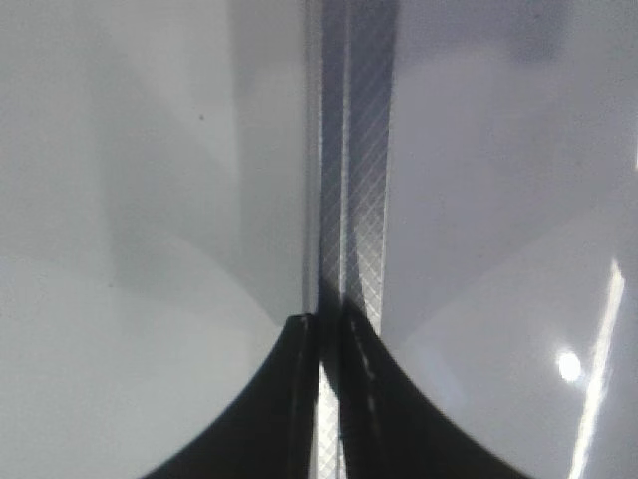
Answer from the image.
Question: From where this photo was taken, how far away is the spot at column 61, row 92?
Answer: 13.2 centimeters.

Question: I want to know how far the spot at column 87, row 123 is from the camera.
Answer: 13.5 centimeters.

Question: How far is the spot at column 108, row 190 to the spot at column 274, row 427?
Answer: 9.7 centimeters.

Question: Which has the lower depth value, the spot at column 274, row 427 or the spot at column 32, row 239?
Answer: The spot at column 274, row 427.

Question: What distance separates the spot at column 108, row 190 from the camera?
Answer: 14.3 centimeters.

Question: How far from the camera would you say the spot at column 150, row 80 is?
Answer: 13.4 centimeters.

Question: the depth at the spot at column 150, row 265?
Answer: 15.3 centimeters.

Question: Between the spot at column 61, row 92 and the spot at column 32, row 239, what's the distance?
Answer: 4.5 centimeters.

